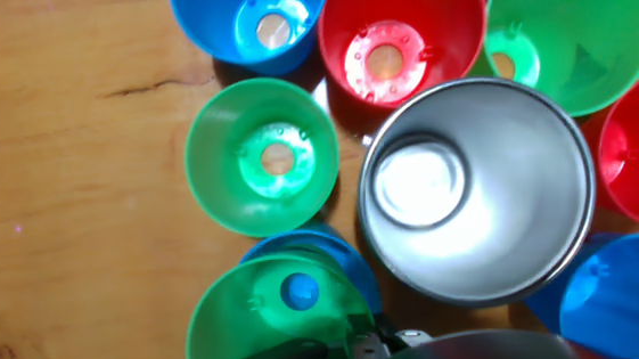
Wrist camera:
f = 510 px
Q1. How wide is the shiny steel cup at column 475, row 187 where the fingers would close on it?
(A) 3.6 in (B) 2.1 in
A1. A

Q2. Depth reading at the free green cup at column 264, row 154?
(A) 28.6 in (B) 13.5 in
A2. B

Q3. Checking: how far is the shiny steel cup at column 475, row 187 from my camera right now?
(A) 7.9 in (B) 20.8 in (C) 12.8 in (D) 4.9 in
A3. C

